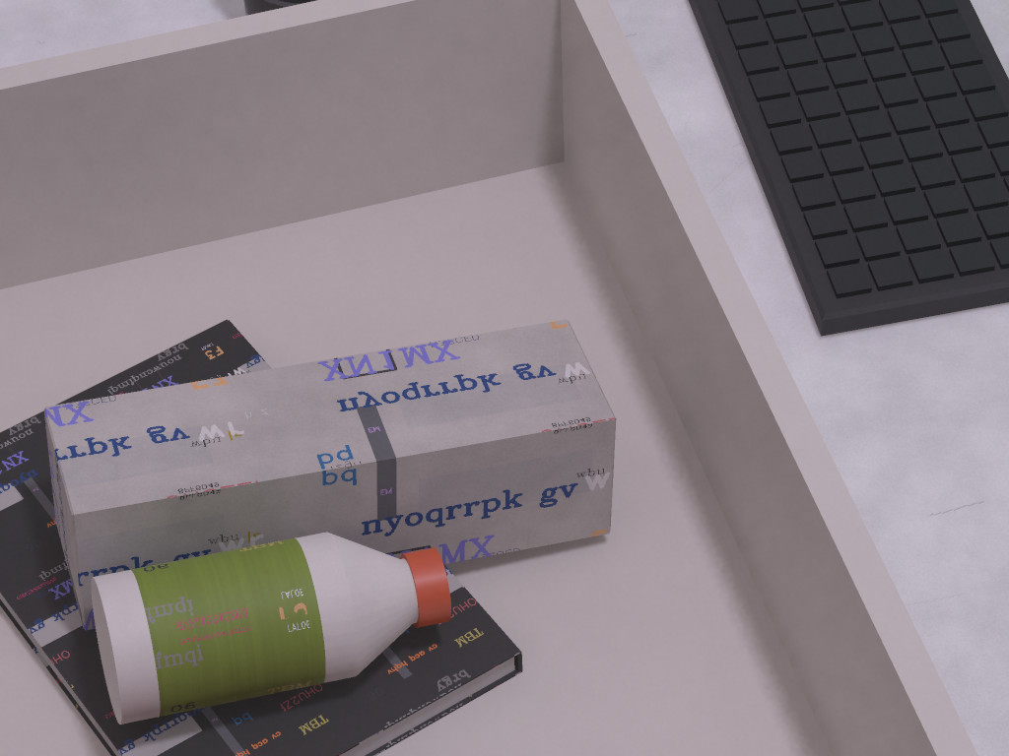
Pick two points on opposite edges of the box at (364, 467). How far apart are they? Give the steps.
Physical size ≈ 22.9 cm
Endpoints: (56, 520), (615, 425)
Size in the image = √((615 − 56)² + (520 − 425)²) = 567 px
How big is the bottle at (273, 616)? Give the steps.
Physical size ≈ 13.8 cm
Endpoints: (99, 652), (447, 582)
Size in the image = √((447 − 99)² + (652 − 582)²) = 355 px
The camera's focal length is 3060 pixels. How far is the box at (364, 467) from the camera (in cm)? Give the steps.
Distance from the camera = focal length × physical size / size in the image = 3060 × 22.9 / 567 = 123.6 cm
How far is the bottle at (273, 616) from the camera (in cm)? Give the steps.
Distance from the camera = focal length × physical size / size in the image = 3060 × 13.8 / 355 = 119.0 cm
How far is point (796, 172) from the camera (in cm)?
140.7
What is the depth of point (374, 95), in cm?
137.4
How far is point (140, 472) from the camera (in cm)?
120.4
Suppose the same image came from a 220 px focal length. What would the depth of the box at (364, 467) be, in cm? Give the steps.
Distance from the camera = focal length × physical size / size in the image = 220 × 22.9 / 567 = 8.9 cm
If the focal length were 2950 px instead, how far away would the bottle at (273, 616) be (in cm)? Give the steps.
Distance from the camera = focal length × physical size / size in the image = 2950 × 13.8 / 355 = 114.7 cm
